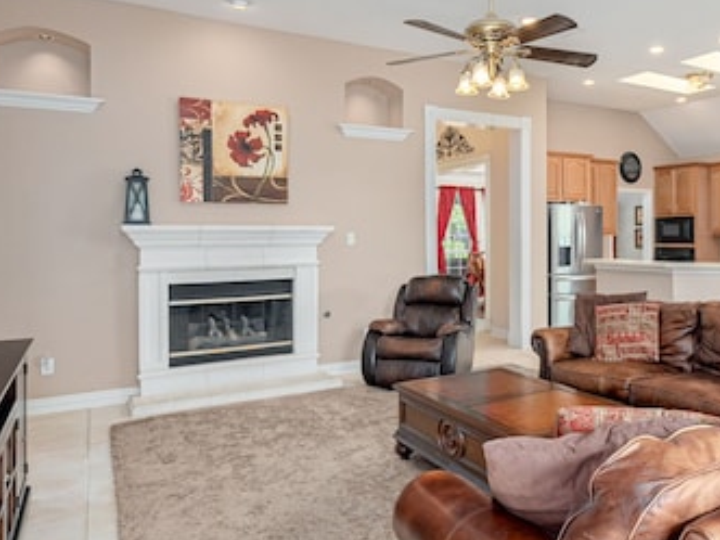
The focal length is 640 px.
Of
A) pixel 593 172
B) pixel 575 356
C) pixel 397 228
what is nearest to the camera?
pixel 575 356

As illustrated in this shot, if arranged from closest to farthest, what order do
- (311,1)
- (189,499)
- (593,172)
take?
(189,499) → (311,1) → (593,172)

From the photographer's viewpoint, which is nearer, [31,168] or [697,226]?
[31,168]

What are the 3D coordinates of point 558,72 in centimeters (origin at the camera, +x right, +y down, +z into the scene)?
(211, -211, 640)

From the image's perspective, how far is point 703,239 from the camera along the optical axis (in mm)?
8098

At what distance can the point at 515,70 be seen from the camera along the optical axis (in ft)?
10.6

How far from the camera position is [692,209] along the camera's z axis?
26.4ft

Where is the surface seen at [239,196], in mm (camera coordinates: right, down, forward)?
(-940, -623, 5538)

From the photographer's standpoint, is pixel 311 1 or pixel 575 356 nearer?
pixel 575 356

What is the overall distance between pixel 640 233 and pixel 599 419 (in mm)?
7828

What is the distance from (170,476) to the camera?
3.68 m

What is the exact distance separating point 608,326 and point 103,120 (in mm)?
3994

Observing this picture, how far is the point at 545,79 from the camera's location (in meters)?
6.61

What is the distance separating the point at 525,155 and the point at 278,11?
291 centimetres

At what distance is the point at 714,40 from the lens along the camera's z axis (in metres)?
5.04

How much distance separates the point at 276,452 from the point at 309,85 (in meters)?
3.22

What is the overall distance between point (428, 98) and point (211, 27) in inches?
78.4

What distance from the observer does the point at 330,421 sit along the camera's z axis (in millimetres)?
4456

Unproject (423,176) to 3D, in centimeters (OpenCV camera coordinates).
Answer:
(64, -91, 614)

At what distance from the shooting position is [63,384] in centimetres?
523

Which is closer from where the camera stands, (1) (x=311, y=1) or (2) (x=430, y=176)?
(1) (x=311, y=1)

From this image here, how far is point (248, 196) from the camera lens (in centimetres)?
556

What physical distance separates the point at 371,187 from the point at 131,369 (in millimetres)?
2435
